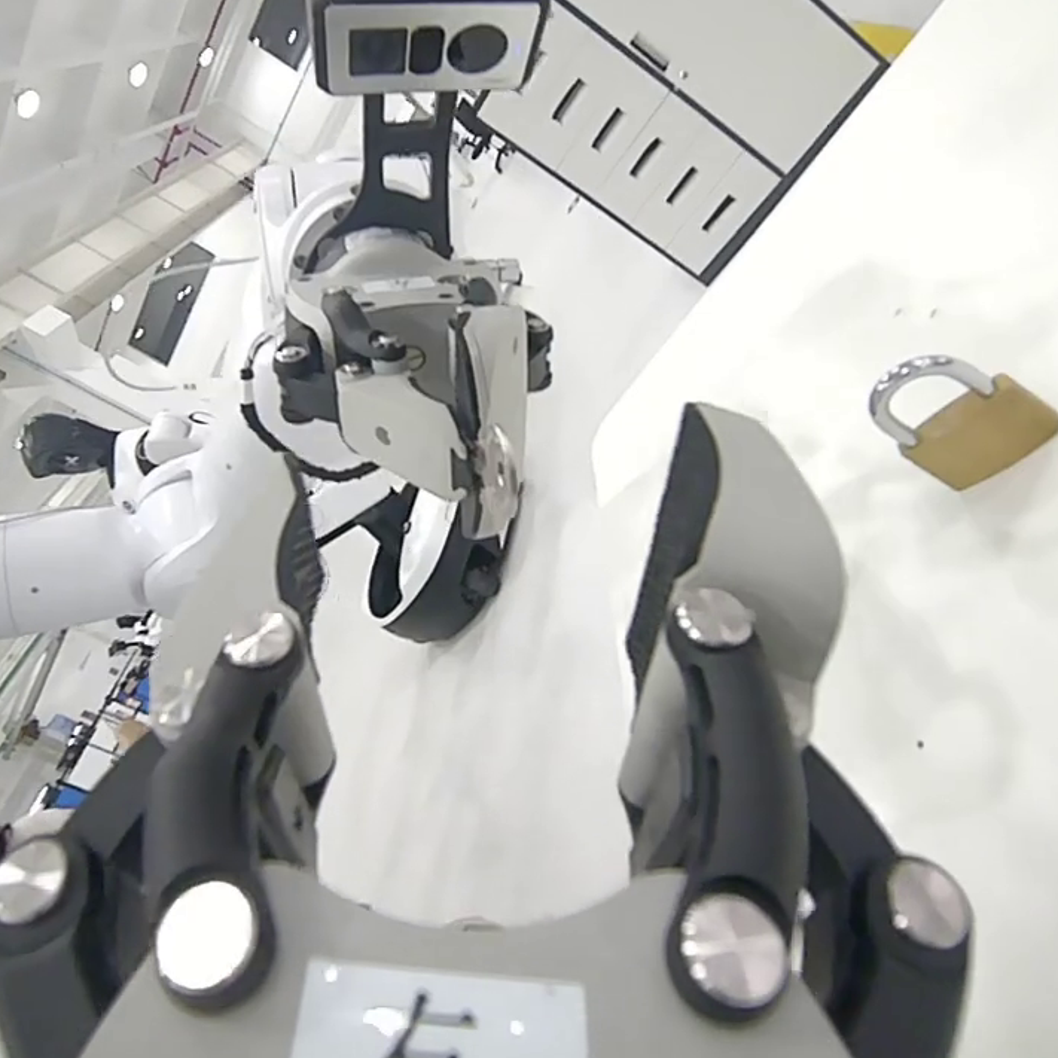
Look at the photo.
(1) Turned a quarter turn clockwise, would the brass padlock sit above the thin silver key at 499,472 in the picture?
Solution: no
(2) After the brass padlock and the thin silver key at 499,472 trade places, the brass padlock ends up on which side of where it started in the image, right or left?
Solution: left
